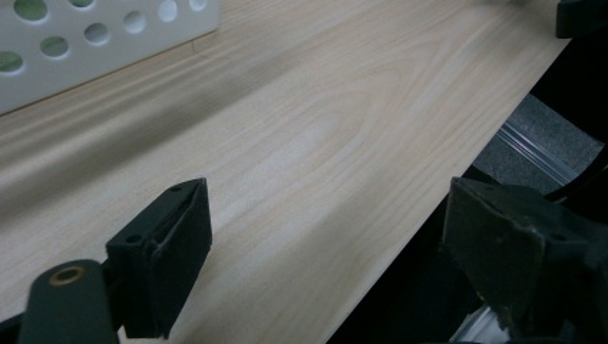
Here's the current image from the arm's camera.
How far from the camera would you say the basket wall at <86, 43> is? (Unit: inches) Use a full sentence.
From the lens, the basket wall at <86, 43> is about 4.6 in away.
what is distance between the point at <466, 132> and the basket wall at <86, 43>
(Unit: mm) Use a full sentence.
The direct distance between the point at <466, 132> and the basket wall at <86, 43> works out to 179 mm.
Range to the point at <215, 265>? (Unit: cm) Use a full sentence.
The z-distance from the camera to the point at <215, 265> is 10.7 cm.
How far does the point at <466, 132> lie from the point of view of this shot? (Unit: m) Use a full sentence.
From where the picture was taken, the point at <466, 132> is about 0.165 m away.
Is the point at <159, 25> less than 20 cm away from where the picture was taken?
Yes
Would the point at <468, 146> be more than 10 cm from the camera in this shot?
Yes
